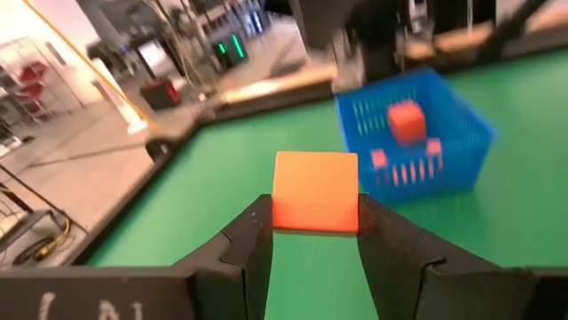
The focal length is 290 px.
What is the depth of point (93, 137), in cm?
420.7
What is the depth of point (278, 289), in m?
0.240
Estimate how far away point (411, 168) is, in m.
0.233
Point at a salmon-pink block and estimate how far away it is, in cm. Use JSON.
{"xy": [316, 185], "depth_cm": 11.5}
